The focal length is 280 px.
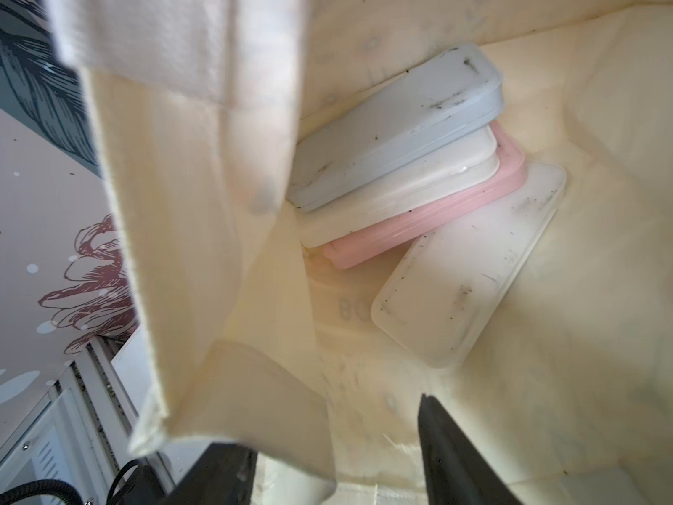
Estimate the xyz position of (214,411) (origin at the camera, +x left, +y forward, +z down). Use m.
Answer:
(0.032, 0.075, 0.039)

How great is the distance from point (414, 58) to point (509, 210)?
14.6 cm

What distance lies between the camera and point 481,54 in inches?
8.61

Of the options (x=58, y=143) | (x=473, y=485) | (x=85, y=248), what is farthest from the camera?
(x=85, y=248)

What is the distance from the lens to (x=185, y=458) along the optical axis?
0.307 metres

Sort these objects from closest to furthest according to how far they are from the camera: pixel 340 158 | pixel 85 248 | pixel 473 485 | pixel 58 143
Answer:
pixel 473 485
pixel 340 158
pixel 58 143
pixel 85 248

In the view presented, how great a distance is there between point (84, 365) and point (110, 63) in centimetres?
52.0

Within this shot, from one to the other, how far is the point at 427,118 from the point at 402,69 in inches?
2.45

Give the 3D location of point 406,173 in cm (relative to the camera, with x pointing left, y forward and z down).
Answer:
(-5.9, 23.6, -6.2)

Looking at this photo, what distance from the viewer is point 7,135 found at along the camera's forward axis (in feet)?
0.982

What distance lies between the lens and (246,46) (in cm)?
7.1

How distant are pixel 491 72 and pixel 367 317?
0.210 m

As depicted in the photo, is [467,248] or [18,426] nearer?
[467,248]

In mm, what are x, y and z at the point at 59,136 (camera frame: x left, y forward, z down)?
(318, 328, -124)

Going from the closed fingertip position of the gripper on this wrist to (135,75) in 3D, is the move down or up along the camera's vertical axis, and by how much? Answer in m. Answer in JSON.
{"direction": "up", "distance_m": 0.085}

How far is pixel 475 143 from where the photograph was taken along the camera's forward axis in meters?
0.219

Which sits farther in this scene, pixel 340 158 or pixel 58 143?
pixel 58 143

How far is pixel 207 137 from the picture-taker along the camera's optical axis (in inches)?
2.95

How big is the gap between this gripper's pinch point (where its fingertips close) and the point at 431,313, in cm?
16.3

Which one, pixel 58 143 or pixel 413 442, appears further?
pixel 58 143

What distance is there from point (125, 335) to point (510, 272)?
21.84 inches

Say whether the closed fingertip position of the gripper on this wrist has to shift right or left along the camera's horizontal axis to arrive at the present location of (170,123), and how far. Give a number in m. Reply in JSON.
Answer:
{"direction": "left", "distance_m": 0.041}

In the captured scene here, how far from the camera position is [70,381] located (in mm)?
413

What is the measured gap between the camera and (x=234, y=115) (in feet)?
0.257

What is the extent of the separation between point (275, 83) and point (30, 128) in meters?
0.398

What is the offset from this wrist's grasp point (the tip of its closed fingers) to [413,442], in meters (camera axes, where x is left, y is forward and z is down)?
(-0.053, 0.107, 0.076)

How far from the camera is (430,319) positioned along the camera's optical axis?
0.779 feet
